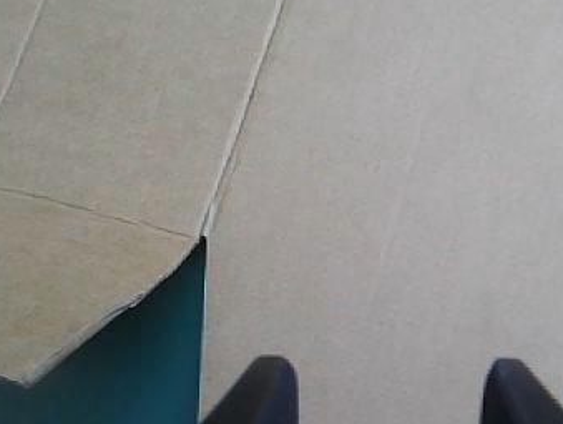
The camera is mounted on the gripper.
How far away does the board near <548, 90> sit from the point where this was shot in inches? -> 11.4 inches
Straight-line distance, the spot at pixel <198, 393> to the board near <548, 90> in inches? -> 6.5 inches
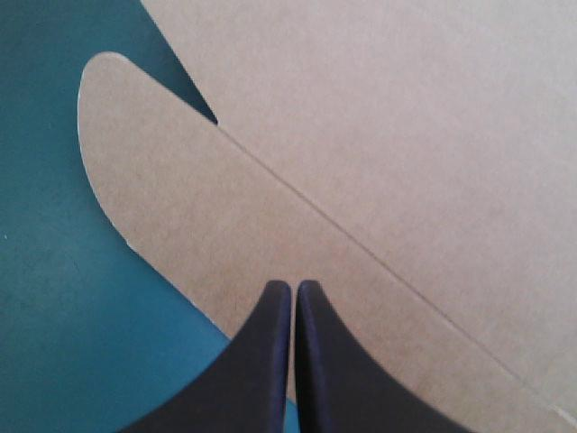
How far away does the spot at pixel <133, 17> sit from the point where this was shot in inches? -> 12.8 inches
Straight-line distance, the spot at pixel <22, 396> to the spot at pixel <169, 285> in inches? -> 4.4 inches
